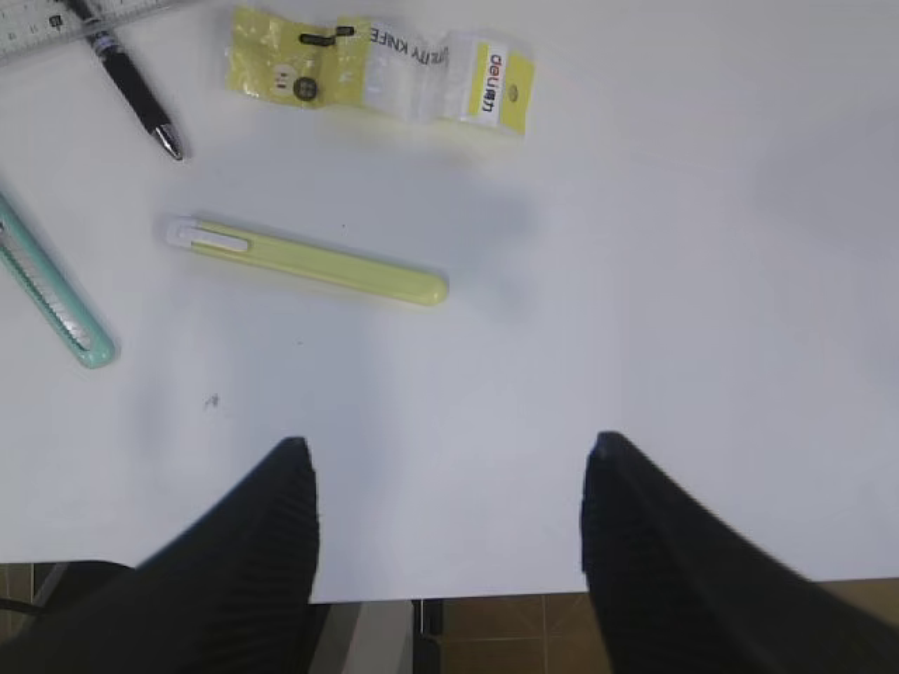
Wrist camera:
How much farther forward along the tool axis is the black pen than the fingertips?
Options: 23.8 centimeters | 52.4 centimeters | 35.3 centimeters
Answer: 23.8 centimeters
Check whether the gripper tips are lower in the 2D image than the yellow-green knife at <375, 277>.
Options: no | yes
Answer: yes
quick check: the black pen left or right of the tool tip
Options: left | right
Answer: left
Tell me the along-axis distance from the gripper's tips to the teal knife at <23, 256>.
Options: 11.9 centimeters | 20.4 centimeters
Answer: 20.4 centimeters
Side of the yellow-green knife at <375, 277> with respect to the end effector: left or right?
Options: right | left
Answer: left
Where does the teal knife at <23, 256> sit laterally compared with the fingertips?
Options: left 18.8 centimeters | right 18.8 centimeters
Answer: left 18.8 centimeters
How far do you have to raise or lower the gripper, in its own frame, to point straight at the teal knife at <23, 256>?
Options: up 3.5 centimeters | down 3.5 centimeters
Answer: down 3.5 centimeters
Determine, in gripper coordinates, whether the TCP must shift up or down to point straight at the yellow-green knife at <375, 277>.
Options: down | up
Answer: down
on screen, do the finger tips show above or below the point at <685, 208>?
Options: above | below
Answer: below
